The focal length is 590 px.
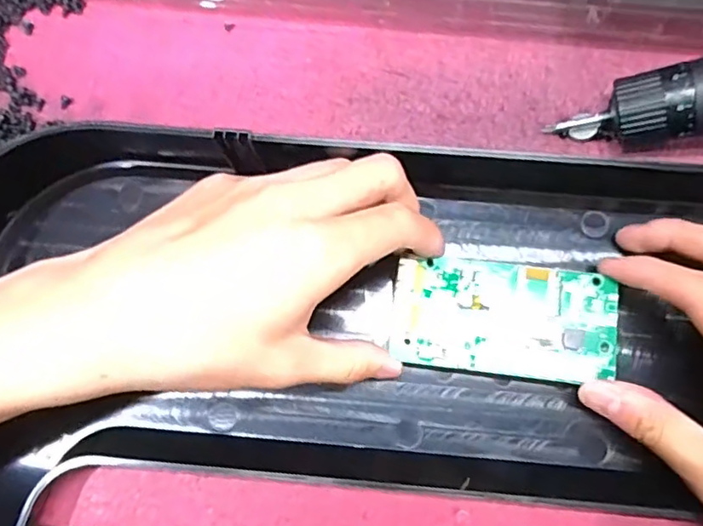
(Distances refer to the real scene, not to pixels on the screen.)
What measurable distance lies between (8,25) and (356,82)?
0.181 m

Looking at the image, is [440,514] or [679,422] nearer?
[679,422]

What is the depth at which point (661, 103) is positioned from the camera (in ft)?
0.838

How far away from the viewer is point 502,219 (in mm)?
273

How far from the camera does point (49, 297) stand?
0.198m

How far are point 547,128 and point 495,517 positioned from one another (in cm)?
18.3

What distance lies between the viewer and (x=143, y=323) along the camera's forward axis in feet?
0.643

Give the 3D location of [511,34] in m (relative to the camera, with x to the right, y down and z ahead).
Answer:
(0.080, -0.114, 0.292)

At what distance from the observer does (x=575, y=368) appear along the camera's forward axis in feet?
0.802

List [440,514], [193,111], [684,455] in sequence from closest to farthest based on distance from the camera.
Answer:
[684,455] → [440,514] → [193,111]

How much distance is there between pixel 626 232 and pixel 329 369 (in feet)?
0.475

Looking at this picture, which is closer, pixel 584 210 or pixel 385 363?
pixel 385 363

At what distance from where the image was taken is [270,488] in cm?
25.5

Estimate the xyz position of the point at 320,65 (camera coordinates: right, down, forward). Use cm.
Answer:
(-1.5, -9.9, 29.5)

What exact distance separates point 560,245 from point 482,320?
2.14 inches

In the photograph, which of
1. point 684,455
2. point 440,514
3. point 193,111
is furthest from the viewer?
point 193,111

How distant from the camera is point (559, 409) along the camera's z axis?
25.6cm

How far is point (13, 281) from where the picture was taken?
20.4cm

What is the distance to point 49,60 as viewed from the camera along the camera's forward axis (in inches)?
11.67

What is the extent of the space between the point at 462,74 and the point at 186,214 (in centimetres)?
15.9

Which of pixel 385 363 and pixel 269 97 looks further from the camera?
pixel 269 97

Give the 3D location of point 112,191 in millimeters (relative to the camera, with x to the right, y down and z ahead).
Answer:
(-113, -34, 278)

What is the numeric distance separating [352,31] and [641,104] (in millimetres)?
141
